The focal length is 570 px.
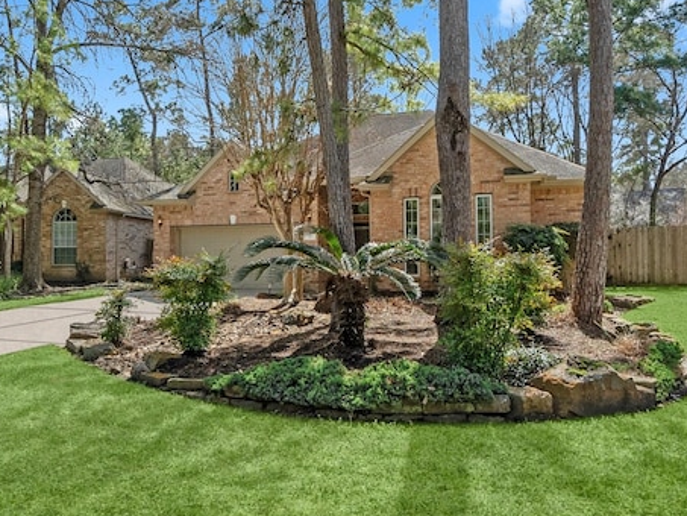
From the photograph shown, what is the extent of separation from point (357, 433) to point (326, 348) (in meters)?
2.17

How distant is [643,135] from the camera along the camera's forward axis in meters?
26.6

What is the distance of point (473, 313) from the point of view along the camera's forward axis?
5.00 meters

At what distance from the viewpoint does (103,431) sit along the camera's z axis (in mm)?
4134

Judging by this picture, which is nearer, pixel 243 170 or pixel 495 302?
pixel 495 302

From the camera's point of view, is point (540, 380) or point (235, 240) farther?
point (235, 240)

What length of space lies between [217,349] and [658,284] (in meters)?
13.6

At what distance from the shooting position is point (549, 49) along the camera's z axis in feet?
79.1

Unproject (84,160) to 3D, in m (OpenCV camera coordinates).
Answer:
(-8.72, -3.29, 18.58)

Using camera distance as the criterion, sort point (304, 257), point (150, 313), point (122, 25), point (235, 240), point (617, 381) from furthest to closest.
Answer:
1. point (235, 240)
2. point (122, 25)
3. point (150, 313)
4. point (304, 257)
5. point (617, 381)

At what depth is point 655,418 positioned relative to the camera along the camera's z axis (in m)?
4.42

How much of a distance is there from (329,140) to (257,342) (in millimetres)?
2917

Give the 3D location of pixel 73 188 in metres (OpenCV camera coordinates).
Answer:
(-9.84, -2.51, 20.16)

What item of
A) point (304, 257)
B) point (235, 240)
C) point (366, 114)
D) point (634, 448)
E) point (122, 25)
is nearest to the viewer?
point (634, 448)

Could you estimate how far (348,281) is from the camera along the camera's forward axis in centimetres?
595

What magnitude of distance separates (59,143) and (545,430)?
1407 cm

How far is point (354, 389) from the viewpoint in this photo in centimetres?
461

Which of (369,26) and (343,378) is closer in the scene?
(343,378)

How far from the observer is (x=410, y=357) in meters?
5.82

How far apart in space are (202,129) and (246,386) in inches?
376

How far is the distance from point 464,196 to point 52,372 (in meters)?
4.84

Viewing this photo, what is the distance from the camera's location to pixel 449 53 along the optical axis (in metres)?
6.42

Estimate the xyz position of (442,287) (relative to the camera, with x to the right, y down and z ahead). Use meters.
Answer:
(1.05, 0.31, 6.14)
